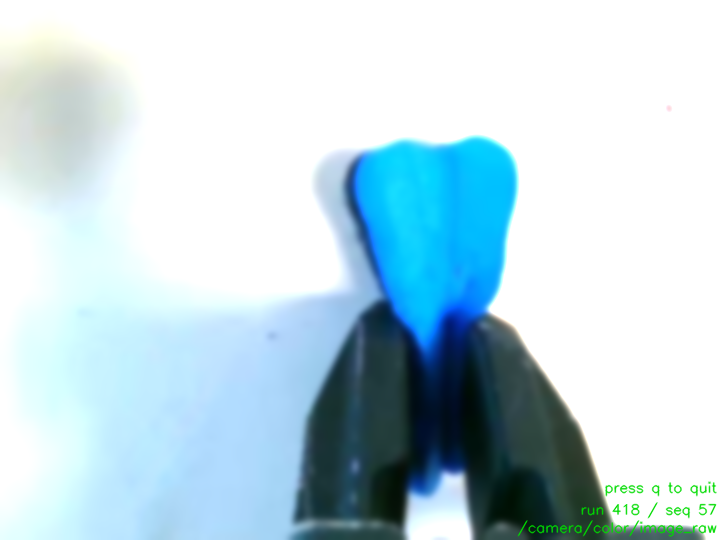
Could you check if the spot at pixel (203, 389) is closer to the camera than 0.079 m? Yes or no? no
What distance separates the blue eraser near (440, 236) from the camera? 0.110 m
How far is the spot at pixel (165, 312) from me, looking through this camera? 0.133 m
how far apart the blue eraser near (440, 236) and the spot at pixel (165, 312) 0.068 m
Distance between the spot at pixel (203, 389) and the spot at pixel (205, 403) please 0.003 m
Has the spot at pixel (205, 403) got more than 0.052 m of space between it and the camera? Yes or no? yes
